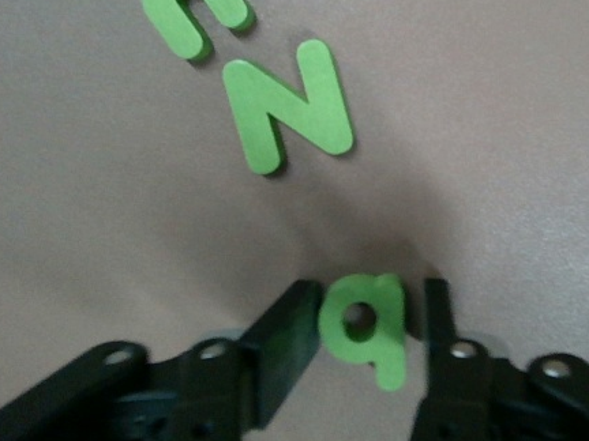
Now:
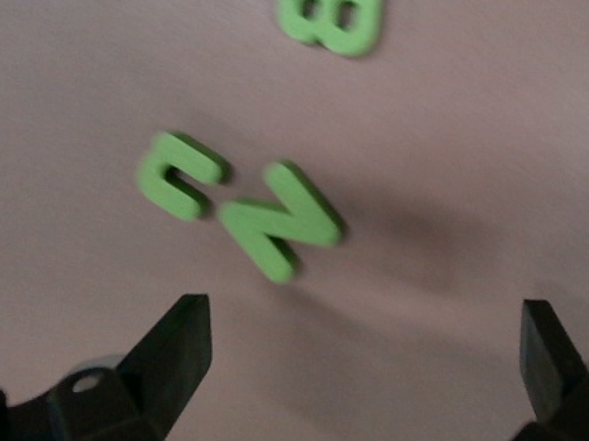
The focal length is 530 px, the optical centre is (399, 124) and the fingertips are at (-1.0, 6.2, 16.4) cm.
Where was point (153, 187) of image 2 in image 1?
[159, 3]
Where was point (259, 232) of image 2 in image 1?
[262, 107]
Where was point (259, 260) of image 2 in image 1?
[247, 139]
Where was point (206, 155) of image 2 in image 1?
out of view
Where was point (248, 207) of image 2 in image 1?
[262, 75]
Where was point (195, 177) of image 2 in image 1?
[216, 15]
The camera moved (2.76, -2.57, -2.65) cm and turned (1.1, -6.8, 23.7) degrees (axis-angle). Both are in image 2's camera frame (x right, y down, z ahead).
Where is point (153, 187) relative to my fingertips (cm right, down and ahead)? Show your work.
In image 1: (159, 3)
Lens distortion: small
With the camera's turn undone = (159, 3) rotated by (-1.1, 6.8, -23.7) degrees = (206, 108)
Disparity in y = 108 - 187 = -79 px
Pixels from centre = 108 - 124 = -16 px
Depth = (focal length * move down - pixels from centre * move ahead) / disparity = (530 * (-2.57) - (-16) * (-2.65)) / (-79) = (-1362.1 - 42.4) / (-79) = -1404.5 / (-79) = 17.8 cm
Right of the camera = (x - centre x) * depth / focal length = (153 - 399) * 17.8 / 530 = -8.3 cm
Down from the camera = (y - centre y) * depth / focal length = (187 - 124) * 17.8 / 530 = 2.1 cm
From the fingertips = (right, down, depth) - fingertips = (-8.3, 2.1, 17.8) - (-1.0, 6.2, 16.4) = (-7.3, -4.1, 1.4) cm
Between the fingers? no
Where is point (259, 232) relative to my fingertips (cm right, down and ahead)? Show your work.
In image 1: (262, 107)
Lens distortion: small
With the camera's turn undone = (262, 107) rotated by (-1.1, 6.8, -23.7) degrees = (332, 160)
Disparity in x = 332 - 259 = 73 px
Pixels from centre = 332 - 399 = -67 px
Depth = (focal length * move right - pixels from centre * move ahead) / disparity = (530 * 2.76 - (-67) * (-2.65)) / 73 = (1462.8 - 177.55) / 73 = 1285.25 / 73 = 17.6 cm
Right of the camera = (x - centre x) * depth / focal length = (259 - 399) * 17.6 / 530 = -4.6 cm
Down from the camera = (y - centre y) * depth / focal length = (232 - 124) * 17.6 / 530 = 3.6 cm
From the fingertips = (right, down, depth) - fingertips = (-4.6, 3.6, 17.6) - (-1.0, 6.2, 16.4) = (-3.6, -2.6, 1.2) cm
Between the fingers? no
